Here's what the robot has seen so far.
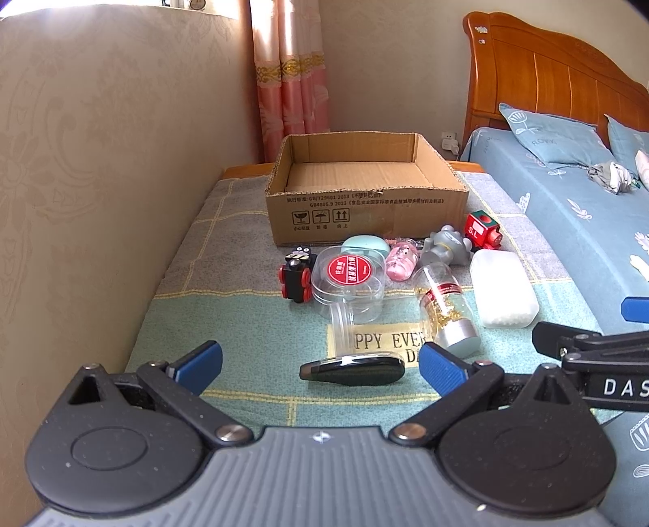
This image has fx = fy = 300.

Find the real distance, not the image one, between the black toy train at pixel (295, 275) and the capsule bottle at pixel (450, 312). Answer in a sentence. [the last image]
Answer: distance from the black toy train at pixel (295, 275) to the capsule bottle at pixel (450, 312) is roughly 15.2 cm
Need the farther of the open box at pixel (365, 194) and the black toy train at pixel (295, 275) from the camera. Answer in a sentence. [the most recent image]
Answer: Comparing the open box at pixel (365, 194) with the black toy train at pixel (295, 275), the object at greater depth is the open box.
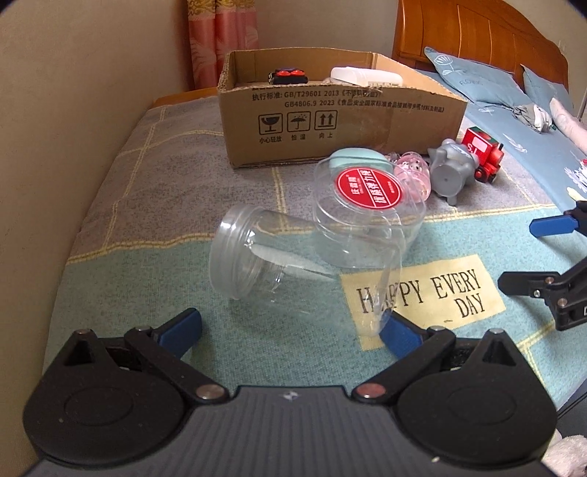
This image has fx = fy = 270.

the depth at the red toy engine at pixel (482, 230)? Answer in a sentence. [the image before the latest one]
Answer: Measured from the camera, the red toy engine at pixel (482, 230) is 33.9 cm away.
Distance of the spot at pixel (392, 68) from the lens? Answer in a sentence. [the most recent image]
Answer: The camera is separated from the spot at pixel (392, 68) by 34.2 cm.
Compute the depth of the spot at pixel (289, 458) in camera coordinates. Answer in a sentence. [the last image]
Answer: The distance from the camera to the spot at pixel (289, 458) is 3.8 cm.
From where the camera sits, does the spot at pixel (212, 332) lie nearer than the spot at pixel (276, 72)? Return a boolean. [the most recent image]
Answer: true
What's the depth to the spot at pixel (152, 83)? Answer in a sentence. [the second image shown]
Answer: The photo places the spot at pixel (152, 83) at a depth of 39.0 cm.
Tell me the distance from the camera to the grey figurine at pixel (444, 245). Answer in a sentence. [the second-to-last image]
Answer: The estimated depth of the grey figurine at pixel (444, 245) from the camera is 33.5 cm.
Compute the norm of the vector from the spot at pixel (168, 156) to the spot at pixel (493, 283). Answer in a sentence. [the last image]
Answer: From the spot at pixel (168, 156) to the spot at pixel (493, 283) it is 32.4 cm.
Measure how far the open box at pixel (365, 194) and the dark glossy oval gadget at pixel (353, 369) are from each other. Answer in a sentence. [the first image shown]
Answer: The distance from the open box at pixel (365, 194) to the dark glossy oval gadget at pixel (353, 369) is 20.4 cm.
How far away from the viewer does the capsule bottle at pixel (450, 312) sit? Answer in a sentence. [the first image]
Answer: The camera is separated from the capsule bottle at pixel (450, 312) by 25.6 cm.
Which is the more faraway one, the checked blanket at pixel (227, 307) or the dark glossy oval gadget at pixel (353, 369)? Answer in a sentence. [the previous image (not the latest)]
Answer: Between the checked blanket at pixel (227, 307) and the dark glossy oval gadget at pixel (353, 369), the object deeper in the scene is the checked blanket.
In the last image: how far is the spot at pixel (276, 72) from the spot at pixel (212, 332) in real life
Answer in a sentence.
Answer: The vector from the spot at pixel (212, 332) to the spot at pixel (276, 72) has a length of 34.9 cm.
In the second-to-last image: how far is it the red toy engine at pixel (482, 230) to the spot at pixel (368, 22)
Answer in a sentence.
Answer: The direct distance between the red toy engine at pixel (482, 230) and the spot at pixel (368, 22) works out to 131.9 cm.
